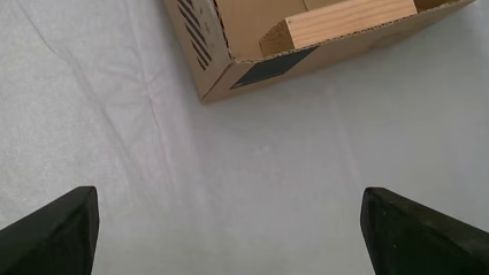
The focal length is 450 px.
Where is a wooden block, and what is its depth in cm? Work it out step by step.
Pixel: (308, 29)
Edge pixels: (332, 5), (341, 35)
Size in the image = √((341 − 332)² + (35 − 5)²) = 31 px
Actual size ≈ 2.4 cm
Depth = focal length × actual size ÷ size in the image = 450 × 2.4 ÷ 31 = 34.8 cm
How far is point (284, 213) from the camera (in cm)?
36.5
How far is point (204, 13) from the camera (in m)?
0.281
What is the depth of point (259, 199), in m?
0.364
